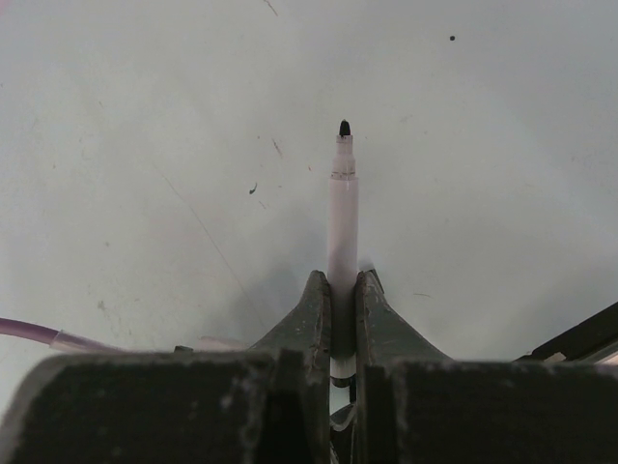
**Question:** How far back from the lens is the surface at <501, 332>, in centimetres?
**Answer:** 30.5

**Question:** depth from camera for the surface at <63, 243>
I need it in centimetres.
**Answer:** 52.7

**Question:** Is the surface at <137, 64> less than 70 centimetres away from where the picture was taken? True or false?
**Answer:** true

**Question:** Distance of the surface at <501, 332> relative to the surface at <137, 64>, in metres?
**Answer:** 0.465

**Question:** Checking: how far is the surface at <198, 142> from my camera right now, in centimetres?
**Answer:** 44.0

